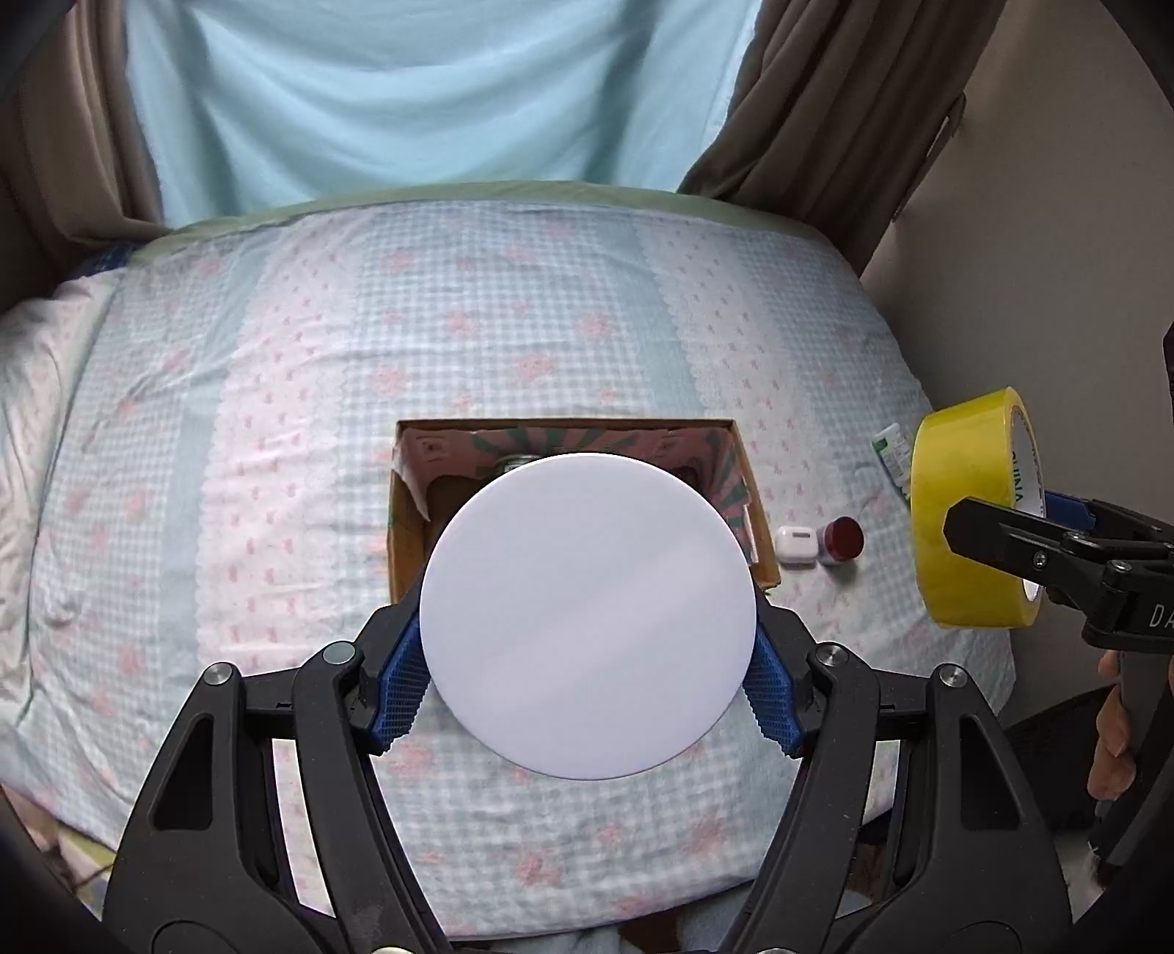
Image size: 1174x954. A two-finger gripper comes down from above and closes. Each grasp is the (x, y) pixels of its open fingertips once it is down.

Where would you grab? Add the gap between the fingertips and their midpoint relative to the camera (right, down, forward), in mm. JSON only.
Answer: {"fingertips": [[825, 516], [847, 569]], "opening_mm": 72, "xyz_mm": [303, 114, 480]}

